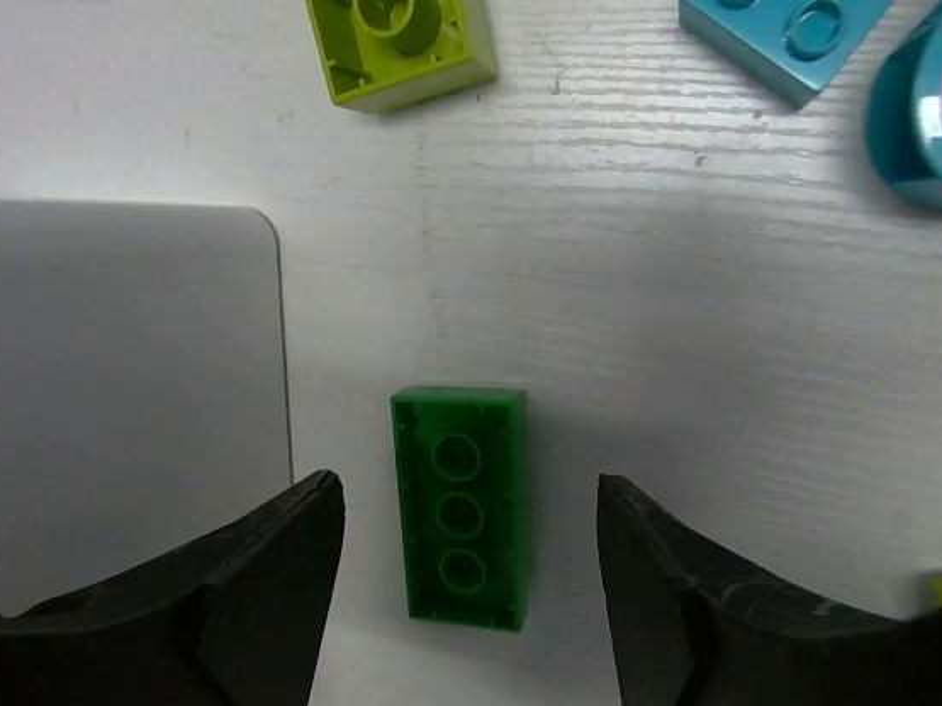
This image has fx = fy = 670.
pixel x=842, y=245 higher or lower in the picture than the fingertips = Higher.
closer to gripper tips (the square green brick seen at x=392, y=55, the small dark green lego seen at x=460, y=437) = The small dark green lego.
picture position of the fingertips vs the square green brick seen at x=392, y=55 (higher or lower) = Lower.
